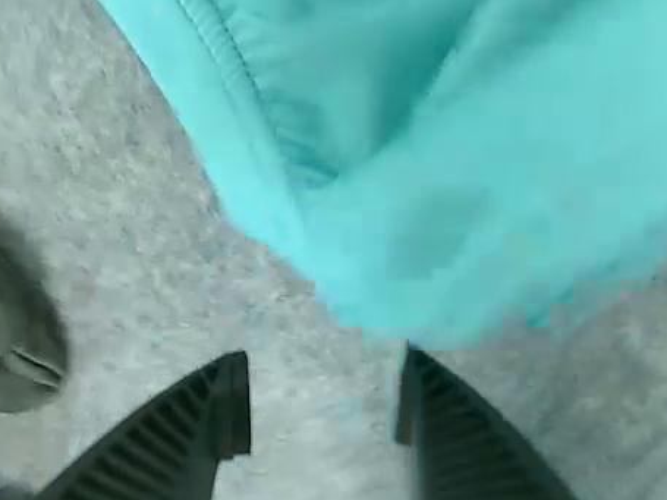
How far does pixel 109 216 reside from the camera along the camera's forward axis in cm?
21.0

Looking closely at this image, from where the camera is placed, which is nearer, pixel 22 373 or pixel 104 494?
pixel 104 494

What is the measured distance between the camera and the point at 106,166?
8.15 inches

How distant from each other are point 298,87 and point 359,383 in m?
0.097

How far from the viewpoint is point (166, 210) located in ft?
0.687

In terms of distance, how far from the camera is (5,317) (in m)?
0.192

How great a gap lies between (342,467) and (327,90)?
0.405 ft

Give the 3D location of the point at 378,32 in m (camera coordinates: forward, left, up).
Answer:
(0.193, -0.013, 0.062)

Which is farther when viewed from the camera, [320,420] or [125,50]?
[320,420]

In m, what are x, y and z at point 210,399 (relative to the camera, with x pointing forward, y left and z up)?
(0.115, 0.022, -0.026)

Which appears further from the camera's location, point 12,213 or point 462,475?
point 12,213

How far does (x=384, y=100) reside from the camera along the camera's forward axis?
19.5 cm

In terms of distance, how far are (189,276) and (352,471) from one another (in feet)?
0.280

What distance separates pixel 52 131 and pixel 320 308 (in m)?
0.102

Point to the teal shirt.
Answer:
(439, 125)

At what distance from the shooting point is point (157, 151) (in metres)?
0.206

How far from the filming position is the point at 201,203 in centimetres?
20.9

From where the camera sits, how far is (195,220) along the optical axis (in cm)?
21.0
